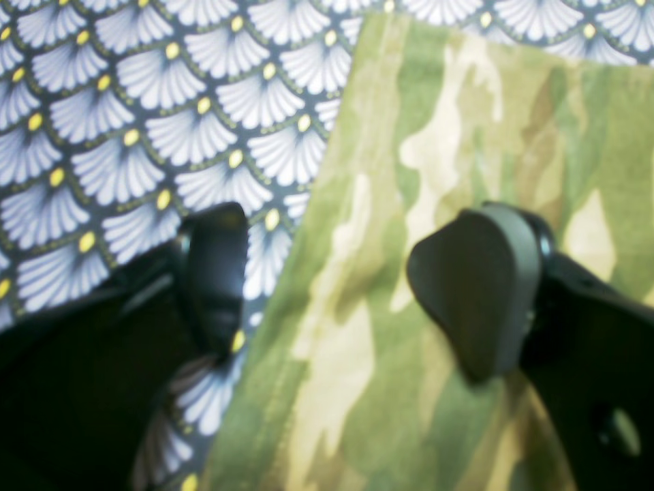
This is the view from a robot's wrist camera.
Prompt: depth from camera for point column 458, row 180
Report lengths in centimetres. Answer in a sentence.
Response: From the viewpoint of this photo, point column 458, row 180 is 13.2 cm away.

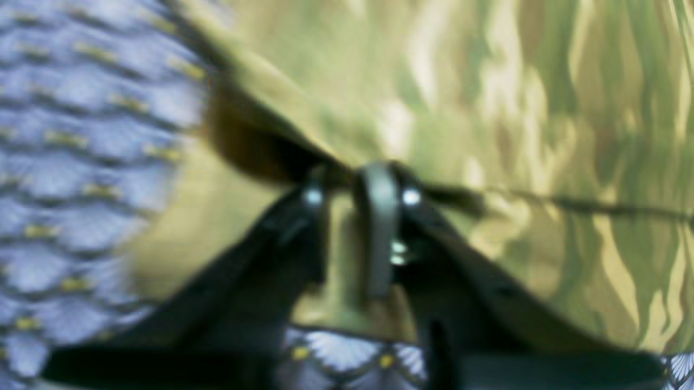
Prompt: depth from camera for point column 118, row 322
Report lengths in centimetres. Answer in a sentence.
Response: From the viewpoint of this photo, point column 118, row 322 is 13.0 cm away.

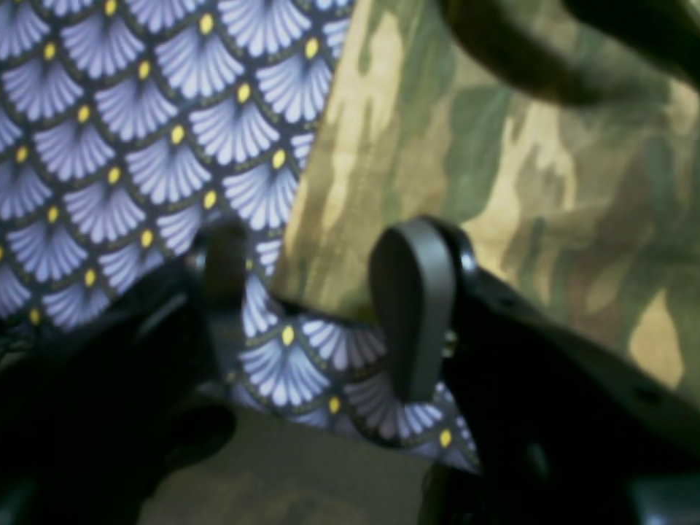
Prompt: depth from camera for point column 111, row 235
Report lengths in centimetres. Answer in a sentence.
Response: From the viewpoint of this photo, point column 111, row 235 is 14.4 cm away.

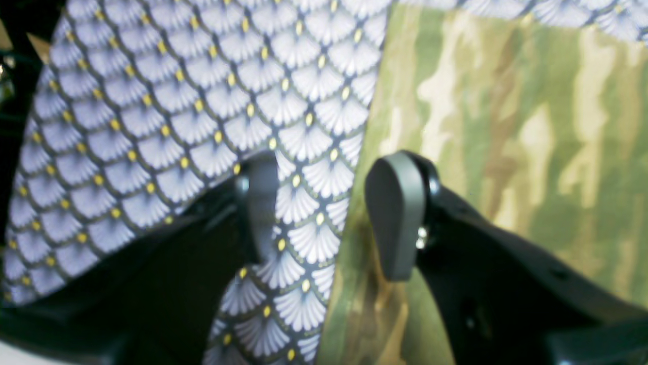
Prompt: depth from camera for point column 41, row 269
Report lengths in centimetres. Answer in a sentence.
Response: From the viewpoint of this photo, point column 41, row 269 is 19.4 cm away.

